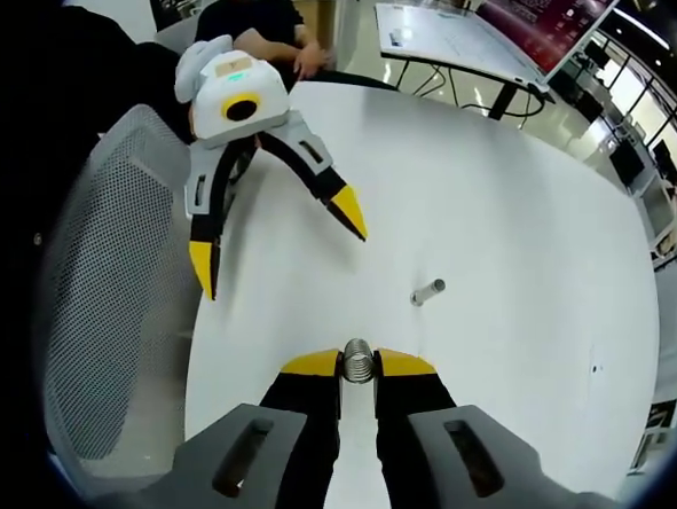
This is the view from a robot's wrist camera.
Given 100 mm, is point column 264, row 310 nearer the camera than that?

No.

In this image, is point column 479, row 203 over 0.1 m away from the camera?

Yes.

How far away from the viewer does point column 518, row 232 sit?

About 27.6 cm.

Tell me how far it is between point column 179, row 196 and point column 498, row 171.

About 46.0 cm.

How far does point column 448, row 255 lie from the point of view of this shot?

About 26.0 cm.

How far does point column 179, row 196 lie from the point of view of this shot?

About 23.4 cm.

